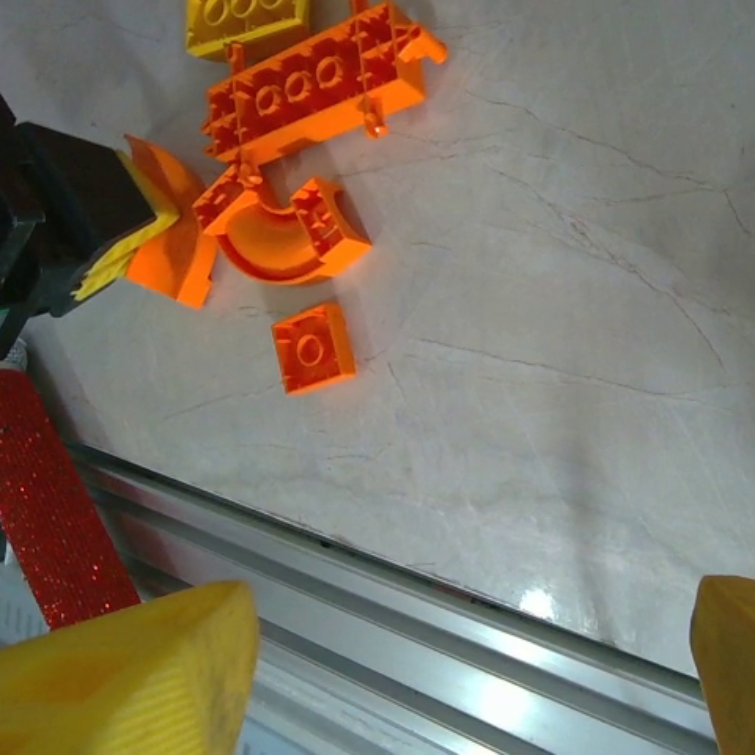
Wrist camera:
Operator: What's the distance from my viewpoint to the orange arch at 282,236?
Robot: 26.6 cm
Operator: right of the claw: the orange arch at 282,236? Return a boolean.
Robot: false
Operator: What's the lateral misalignment of the small orange brick at 313,346 relative to the jaws?
Robot: 6.5 cm to the left
Operator: how much further forward from the jaw tips to the small orange brick at 313,346
Robot: 17.3 cm
Operator: Before grasping, in my camera's picture, do I need to go up or down to point straight at the orange arch at 282,236?
Robot: up
